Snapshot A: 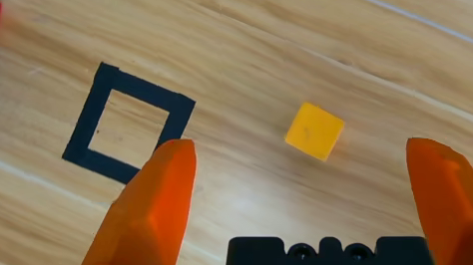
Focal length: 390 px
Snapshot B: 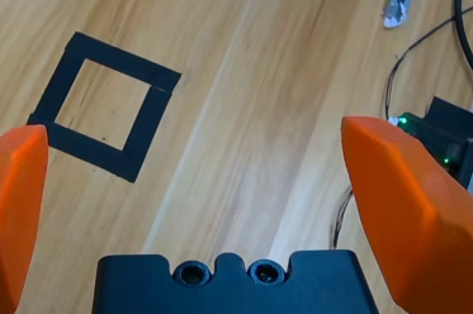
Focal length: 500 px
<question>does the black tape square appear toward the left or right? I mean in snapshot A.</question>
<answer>left</answer>
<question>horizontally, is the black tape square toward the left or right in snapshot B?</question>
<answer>left</answer>
